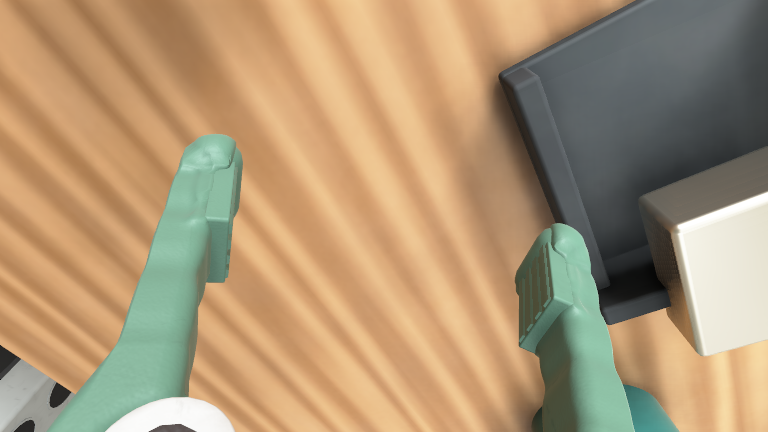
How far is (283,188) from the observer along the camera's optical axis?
0.19 m

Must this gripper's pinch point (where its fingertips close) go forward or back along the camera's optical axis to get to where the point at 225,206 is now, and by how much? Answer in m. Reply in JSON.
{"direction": "back", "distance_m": 0.039}

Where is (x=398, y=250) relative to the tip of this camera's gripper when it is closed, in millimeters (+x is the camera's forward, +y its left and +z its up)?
(71, -5, -19)

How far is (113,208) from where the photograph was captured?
0.652ft

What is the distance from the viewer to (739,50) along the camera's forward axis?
144 mm

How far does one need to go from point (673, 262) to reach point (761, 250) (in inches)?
1.02

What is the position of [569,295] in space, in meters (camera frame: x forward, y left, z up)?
(0.106, -0.051, -0.022)

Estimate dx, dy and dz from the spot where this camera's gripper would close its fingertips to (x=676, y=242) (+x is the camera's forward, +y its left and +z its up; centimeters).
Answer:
(0.0, -10.0, -0.9)

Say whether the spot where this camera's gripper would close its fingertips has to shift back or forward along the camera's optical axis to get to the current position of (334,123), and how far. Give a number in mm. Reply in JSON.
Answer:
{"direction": "forward", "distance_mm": 36}

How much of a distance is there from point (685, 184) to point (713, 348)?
0.07m

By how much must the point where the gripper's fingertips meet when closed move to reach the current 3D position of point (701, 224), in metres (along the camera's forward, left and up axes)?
(-0.005, -0.105, -0.003)

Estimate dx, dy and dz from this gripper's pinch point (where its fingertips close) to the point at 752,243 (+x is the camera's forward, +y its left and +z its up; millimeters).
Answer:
(-2, -124, -10)

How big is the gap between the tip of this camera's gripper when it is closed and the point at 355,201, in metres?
0.06

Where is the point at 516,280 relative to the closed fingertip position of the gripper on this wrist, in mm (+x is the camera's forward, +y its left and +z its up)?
(5, -46, -24)

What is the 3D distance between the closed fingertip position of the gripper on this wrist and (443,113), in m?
0.06

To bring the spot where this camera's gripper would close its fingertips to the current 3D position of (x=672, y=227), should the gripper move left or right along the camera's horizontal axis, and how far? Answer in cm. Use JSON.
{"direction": "right", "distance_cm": 9.7}

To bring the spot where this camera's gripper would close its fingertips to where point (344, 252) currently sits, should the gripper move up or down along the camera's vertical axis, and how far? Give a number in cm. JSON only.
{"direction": "down", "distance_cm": 2.0}

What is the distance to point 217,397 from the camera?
0.921 feet

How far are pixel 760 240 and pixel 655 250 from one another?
3.2 centimetres

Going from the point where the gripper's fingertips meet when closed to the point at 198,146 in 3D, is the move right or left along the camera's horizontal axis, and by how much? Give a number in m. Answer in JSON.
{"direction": "left", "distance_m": 0.056}
